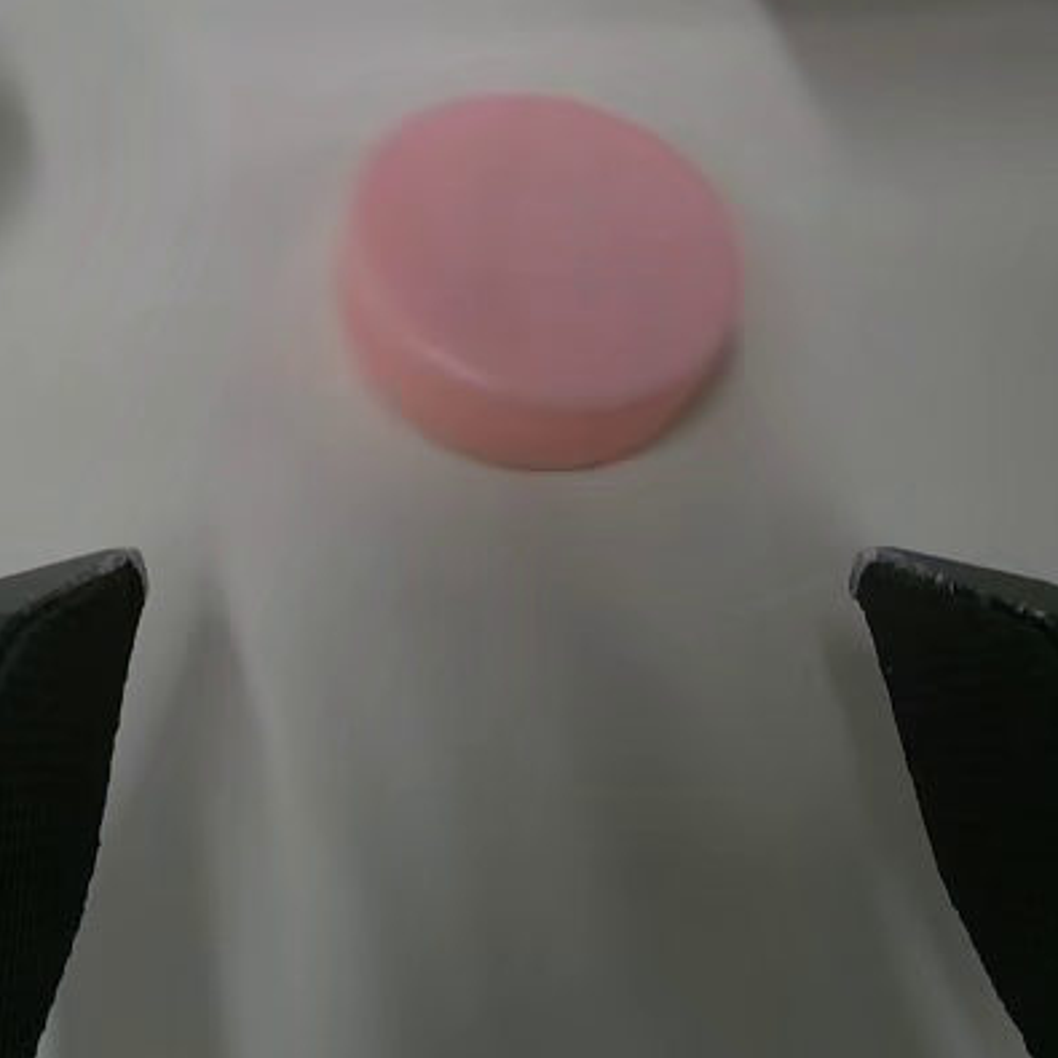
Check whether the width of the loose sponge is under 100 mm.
yes
